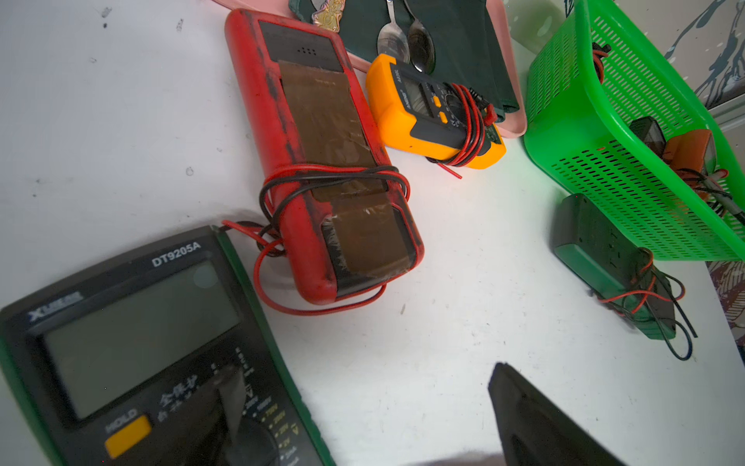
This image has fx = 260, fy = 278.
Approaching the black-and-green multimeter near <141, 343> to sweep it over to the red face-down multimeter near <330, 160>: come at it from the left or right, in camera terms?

left

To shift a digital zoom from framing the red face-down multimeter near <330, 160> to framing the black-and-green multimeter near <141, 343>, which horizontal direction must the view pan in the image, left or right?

left

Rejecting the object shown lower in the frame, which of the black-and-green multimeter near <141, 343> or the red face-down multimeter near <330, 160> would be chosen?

the red face-down multimeter

